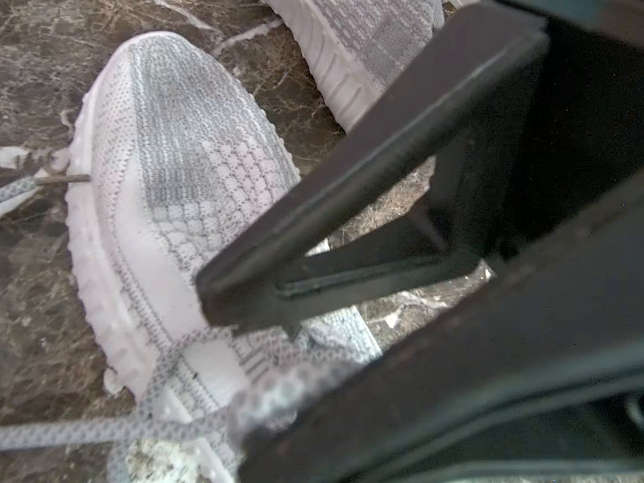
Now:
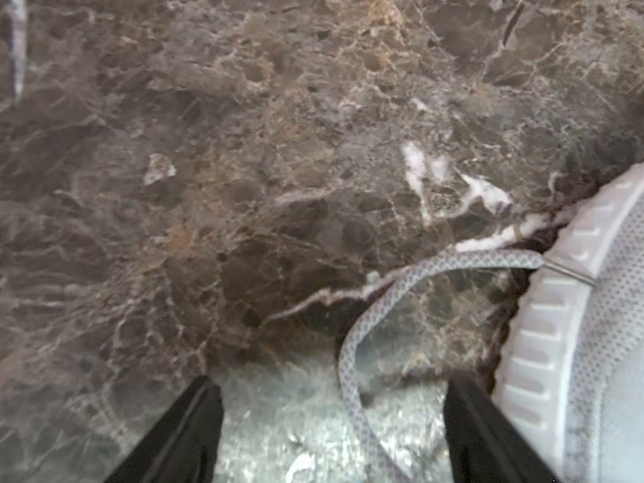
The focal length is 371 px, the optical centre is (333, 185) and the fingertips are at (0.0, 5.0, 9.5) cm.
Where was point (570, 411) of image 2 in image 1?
[115, 277]
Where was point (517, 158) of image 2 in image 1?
[15, 115]
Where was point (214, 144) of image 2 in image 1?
out of view
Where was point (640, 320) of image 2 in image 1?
[113, 179]
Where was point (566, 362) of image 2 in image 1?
[96, 245]
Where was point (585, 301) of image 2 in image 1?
[91, 193]
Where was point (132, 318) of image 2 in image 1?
out of view
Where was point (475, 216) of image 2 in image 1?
out of view
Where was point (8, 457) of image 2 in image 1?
out of view
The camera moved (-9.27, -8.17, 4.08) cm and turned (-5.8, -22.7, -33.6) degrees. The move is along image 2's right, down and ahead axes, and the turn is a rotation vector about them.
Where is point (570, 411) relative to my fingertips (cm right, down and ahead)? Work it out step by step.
Same point in image 1: (115, 277)
Lens distortion: small
Without the rotation = (115, 277) rotated by (5.8, 22.7, 33.6) degrees = (275, 152)
Shift in x = 275 - 570 = -295 px
Pixels from centre = 275 - 333 = -58 px
Depth = (focal length * move right - pixels from centre * move ahead) / shift = (371 * (-9.27) - (-58) * 4.08) / (-295) = (-3439.17 - (-236.64)) / (-295) = -3202.53 / (-295) = 10.9 cm
Right of the camera ~ 7.1 cm
Down from the camera ~ 6.3 cm
From the fingertips = (right, down, depth) - fingertips = (7.1, 6.3, 10.9) - (0.0, 5.0, 9.5) = (7.1, 1.3, 1.4) cm
Between the fingers? no
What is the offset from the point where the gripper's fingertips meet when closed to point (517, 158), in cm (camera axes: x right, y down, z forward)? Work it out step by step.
Same point in image 1: (15, 115)
Lens distortion: small
Without the rotation = (15, 115) rotated by (5.8, 22.7, 33.6) degrees = (282, -10)
Shift in x = 282 - 517 = -235 px
Pixels from centre = 282 - 333 = -51 px
Depth = (focal length * move right - pixels from centre * move ahead) / shift = (371 * (-9.27) - (-51) * 4.08) / (-235) = (-3439.17 - (-208.08)) / (-235) = -3231.09 / (-235) = 13.7 cm
Right of the camera = (x - centre x) * depth / focal length = (517 - 333) * 13.7 / 371 = 6.8 cm
Down from the camera = (y - centre y) * depth / focal length = (158 - 185) * 13.7 / 371 = -1.0 cm
From the fingertips = (right, down, depth) - fingertips = (6.8, -1.0, 13.7) - (0.0, 5.0, 9.5) = (6.8, -6.0, 4.2) cm
Between the fingers? no
